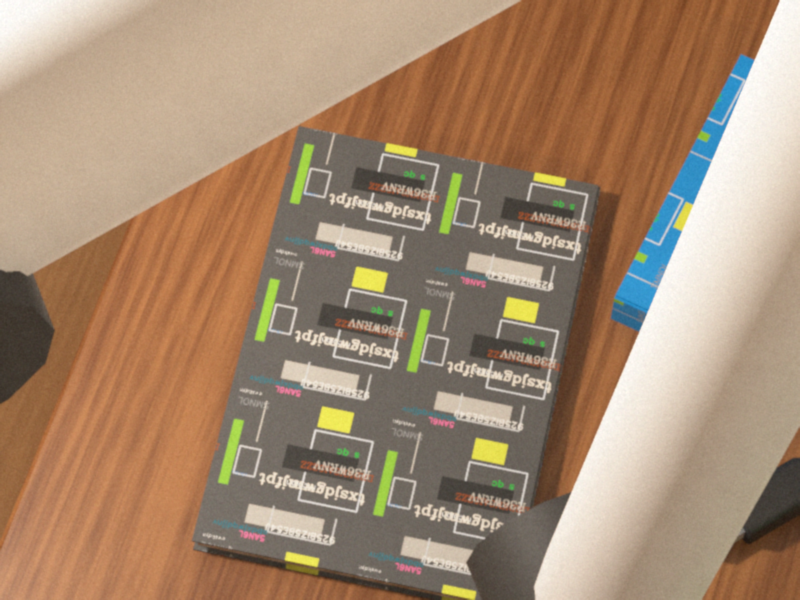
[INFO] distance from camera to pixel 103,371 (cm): 119.9
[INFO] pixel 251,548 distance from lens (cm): 115.9
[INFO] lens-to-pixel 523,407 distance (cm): 118.3
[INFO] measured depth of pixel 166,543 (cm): 117.1
